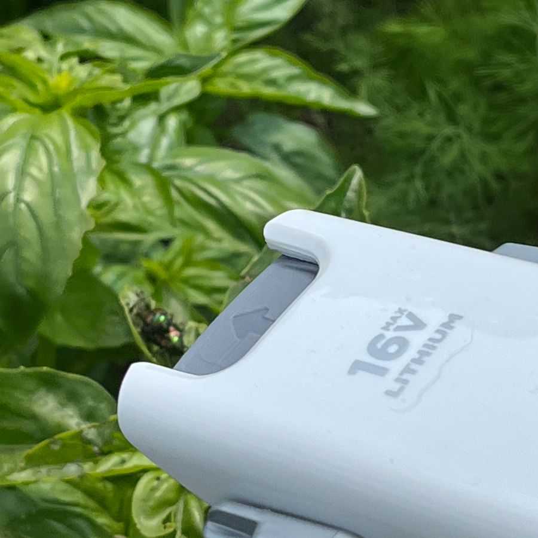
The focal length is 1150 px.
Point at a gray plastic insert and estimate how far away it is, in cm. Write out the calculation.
Position in the image: (247, 316)
Edge pixels: (187, 372), (309, 262)
Span in the image = sqrt((309 - 187)^2 + (372 - 262)^2) = 164 px
Real span: about 3.5 cm
Depth = focal length * real span / span in the image = 1150 * 3.5 / 164 = 24.5 cm
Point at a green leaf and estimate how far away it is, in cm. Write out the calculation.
Position in the image: (280, 82)
Edge pixels: (216, 67), (375, 109)
Span in the image = sqrt((375 - 216)^2 + (109 - 67)^2) = 164 px
Real span: about 5.6 cm
Depth = focal length * real span / span in the image = 1150 * 5.6 / 164 = 39.3 cm
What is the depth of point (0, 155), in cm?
31.1
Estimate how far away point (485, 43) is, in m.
0.464
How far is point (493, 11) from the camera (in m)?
0.455
